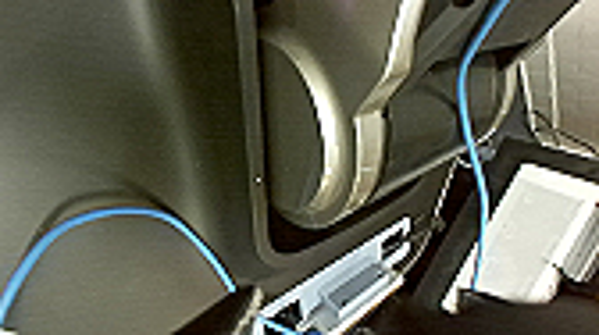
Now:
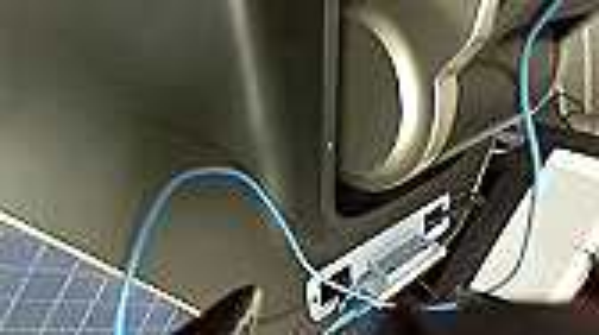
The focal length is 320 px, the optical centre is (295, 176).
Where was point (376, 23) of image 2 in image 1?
[293, 50]
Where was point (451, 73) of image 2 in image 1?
[371, 109]
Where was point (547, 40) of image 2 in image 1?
[489, 69]
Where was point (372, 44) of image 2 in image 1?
[291, 72]
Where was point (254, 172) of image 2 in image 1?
[178, 208]
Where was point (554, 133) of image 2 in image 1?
[521, 148]
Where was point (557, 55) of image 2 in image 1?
[502, 82]
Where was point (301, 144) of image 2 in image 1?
[228, 177]
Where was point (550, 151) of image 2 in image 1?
[518, 166]
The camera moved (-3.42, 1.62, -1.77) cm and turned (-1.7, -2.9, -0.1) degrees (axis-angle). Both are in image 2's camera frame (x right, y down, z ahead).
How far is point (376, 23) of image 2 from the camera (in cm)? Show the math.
In image 1: (293, 50)
Lens distortion: small
With the camera's turn undone = (293, 50) rotated by (1.7, 2.9, 0.1) degrees = (310, 39)
Parallax in x = 310 - 376 = -66 px
Pixels from centre = 310 - 295 = 15 px
Depth = (focal length × move right - pixels from centre × move ahead) / parallax = (320 × (-3.42) - 15 × (-1.77)) / (-66) = (-1094.4 - (-26.55)) / (-66) = -1067.85 / (-66) = 16.2 cm
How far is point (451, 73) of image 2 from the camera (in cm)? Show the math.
In image 1: (371, 109)
Lens distortion: small
With the camera's turn undone = (371, 109) rotated by (1.7, 2.9, 0.1) degrees = (389, 98)
Parallax in x = 389 - 451 = -62 px
Pixels from centre = 389 - 295 = 94 px
Depth = (focal length × move right - pixels from centre × move ahead) / parallax = (320 × (-3.42) - 94 × (-1.77)) / (-62) = (-1094.4 - (-166.38)) / (-62) = -928.02 / (-62) = 15.0 cm
